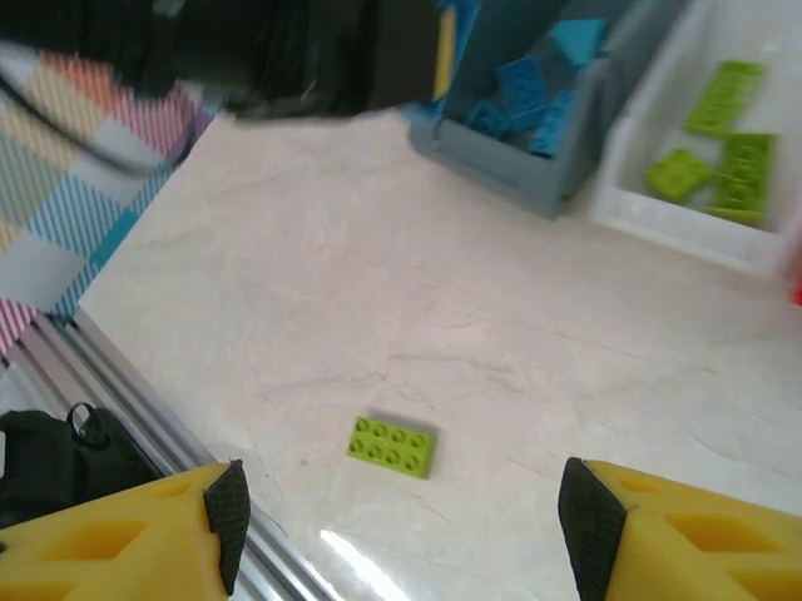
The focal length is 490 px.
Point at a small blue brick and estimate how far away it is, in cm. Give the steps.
Location: (521, 82)
Edge pixels: (506, 99), (546, 87)
Apparent size = √((546 - 506)² + (99 - 87)²) = 42 px
Physical size ≈ 3.6 cm
Depth = focal length × physical size / apparent size = 490 × 3.6 / 42 = 42.0 cm
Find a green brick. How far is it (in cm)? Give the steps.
Location: (380, 443)
Edge pixels: (351, 436), (432, 458)
Apparent size = √((432 - 351)² + (458 - 436)²) = 84 px
Physical size ≈ 6.6 cm
Depth = focal length × physical size / apparent size = 490 × 6.6 / 84 = 38.5 cm
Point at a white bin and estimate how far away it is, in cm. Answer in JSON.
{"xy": [739, 30], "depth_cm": 35.3}
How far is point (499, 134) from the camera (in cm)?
43.5
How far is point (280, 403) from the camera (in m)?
0.445
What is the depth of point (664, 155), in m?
0.365
